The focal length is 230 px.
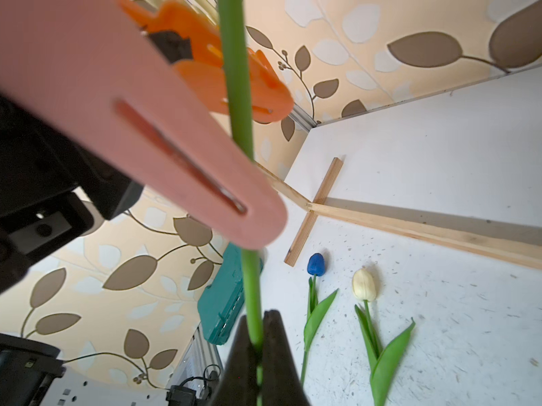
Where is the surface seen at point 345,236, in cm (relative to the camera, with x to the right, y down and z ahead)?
(14.5, 6.1, 46.1)

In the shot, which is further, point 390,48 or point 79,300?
point 79,300

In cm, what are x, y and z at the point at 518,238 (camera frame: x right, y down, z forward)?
(26.9, 3.6, 26.8)

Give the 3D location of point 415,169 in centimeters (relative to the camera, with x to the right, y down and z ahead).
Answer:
(24.4, -5.3, 40.4)

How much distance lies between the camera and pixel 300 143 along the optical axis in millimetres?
829

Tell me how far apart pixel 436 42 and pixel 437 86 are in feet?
0.287

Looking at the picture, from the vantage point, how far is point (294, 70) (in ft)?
1.968

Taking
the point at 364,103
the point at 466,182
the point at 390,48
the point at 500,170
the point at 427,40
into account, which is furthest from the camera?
the point at 364,103

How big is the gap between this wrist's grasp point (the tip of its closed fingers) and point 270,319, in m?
0.013

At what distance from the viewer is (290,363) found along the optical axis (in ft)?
0.228

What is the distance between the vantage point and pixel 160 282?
2.291 ft

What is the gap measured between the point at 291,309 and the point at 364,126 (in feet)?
1.405

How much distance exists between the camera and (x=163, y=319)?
28.42 inches

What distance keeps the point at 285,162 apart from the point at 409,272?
552mm

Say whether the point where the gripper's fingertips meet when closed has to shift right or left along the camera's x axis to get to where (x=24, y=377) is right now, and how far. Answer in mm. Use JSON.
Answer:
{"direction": "left", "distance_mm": 333}

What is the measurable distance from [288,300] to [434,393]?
0.909ft

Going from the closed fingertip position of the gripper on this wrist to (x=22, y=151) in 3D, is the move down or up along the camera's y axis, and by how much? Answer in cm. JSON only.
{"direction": "up", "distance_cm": 6.9}

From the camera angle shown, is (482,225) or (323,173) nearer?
(482,225)

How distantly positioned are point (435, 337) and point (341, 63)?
1.592 feet

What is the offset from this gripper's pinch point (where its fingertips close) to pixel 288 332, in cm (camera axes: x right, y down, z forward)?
(4.0, 19.3, 36.9)

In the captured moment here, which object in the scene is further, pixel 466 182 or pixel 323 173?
pixel 323 173

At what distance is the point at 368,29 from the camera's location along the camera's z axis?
0.404 meters

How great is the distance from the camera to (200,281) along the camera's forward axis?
2.474 ft

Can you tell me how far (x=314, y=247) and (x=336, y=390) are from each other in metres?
0.236

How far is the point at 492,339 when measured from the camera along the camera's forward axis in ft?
0.818

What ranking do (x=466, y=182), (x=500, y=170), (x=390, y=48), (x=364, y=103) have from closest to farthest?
(x=500, y=170)
(x=466, y=182)
(x=390, y=48)
(x=364, y=103)

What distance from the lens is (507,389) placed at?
0.228 meters
